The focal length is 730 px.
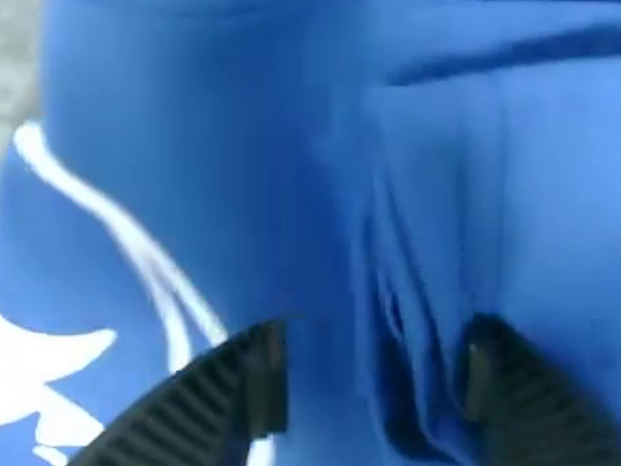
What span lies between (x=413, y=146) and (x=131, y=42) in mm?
54

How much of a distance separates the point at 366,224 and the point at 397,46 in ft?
0.103

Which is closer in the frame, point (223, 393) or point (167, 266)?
point (223, 393)

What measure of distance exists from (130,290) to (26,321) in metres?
0.025

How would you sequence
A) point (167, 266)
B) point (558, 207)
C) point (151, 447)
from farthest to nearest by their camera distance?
point (167, 266) > point (558, 207) > point (151, 447)

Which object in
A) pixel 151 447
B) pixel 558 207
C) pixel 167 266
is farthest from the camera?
pixel 167 266

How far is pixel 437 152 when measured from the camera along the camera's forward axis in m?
0.124

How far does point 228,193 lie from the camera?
0.134 m

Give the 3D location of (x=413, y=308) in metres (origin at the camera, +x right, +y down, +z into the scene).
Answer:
(0.018, 0.013, 0.129)

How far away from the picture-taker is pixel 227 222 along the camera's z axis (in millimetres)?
135

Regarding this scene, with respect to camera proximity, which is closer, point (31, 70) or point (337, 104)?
point (337, 104)

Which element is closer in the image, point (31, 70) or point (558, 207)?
point (558, 207)

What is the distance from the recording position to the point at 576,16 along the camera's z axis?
0.381 ft

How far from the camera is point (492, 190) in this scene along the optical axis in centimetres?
12.3

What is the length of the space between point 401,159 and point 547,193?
0.025 m

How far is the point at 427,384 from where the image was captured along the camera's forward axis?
13.0cm

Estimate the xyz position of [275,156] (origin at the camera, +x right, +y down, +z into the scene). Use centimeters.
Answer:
(-0.6, -1.4, 13.1)

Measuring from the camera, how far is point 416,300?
0.129 meters

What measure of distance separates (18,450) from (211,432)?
0.082m

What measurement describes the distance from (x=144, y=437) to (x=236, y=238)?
4.5 cm

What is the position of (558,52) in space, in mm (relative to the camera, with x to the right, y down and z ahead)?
(41, -30, 118)

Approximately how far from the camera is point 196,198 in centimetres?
13.5

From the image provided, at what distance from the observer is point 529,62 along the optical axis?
11.9 cm
